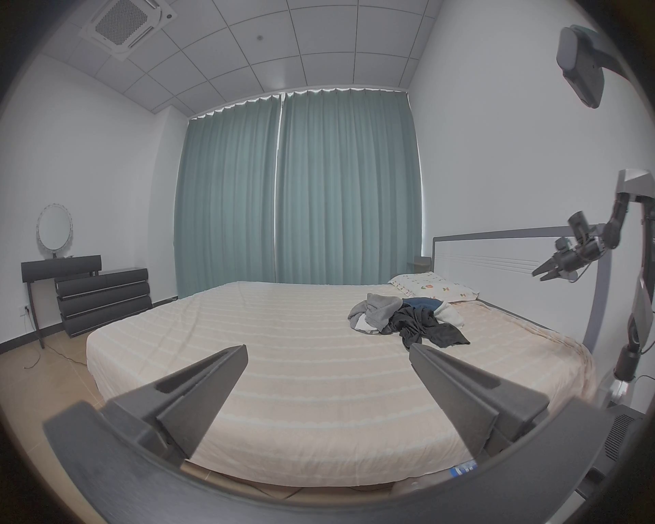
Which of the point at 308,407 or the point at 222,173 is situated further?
the point at 222,173

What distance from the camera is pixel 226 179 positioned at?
1.963 m

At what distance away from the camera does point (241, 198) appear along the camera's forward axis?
1970mm

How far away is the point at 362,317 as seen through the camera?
29.07 inches

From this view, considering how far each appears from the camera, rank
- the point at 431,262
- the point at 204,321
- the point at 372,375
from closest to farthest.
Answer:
1. the point at 372,375
2. the point at 204,321
3. the point at 431,262

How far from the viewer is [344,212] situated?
1908 millimetres

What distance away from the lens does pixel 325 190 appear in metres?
1.899

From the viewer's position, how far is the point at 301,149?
1.871 meters

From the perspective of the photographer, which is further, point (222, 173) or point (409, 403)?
point (222, 173)

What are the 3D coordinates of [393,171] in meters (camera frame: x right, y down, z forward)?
(0.762, -1.037, 1.829)

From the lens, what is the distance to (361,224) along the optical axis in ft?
6.256

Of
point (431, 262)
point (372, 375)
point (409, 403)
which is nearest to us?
point (409, 403)

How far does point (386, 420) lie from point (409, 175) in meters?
2.196

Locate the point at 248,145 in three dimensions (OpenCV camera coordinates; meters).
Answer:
(-1.009, -1.495, 1.907)

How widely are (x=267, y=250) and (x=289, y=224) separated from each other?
0.392 metres

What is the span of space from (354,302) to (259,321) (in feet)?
1.946

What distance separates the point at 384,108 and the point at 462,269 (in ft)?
6.916

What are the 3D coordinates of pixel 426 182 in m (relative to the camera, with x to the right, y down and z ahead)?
(1.081, -0.853, 1.659)

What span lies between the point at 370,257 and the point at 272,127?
2.041 meters

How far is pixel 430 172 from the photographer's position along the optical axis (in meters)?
1.558

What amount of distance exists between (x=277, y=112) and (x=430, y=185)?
2.085 metres

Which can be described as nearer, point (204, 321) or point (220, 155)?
point (204, 321)

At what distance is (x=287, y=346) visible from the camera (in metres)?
0.582
